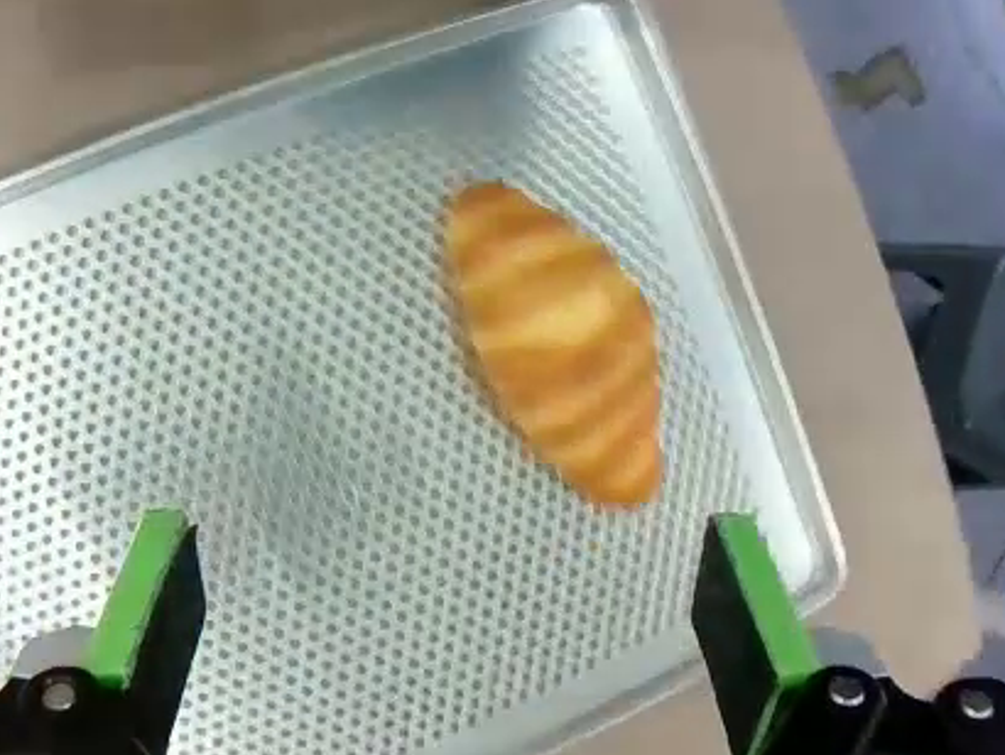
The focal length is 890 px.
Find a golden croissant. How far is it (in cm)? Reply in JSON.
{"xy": [560, 329], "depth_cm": 31.8}
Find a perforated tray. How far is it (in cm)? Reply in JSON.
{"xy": [194, 314], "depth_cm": 34.3}
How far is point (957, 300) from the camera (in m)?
1.002
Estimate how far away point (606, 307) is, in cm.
32.3
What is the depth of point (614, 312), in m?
0.324
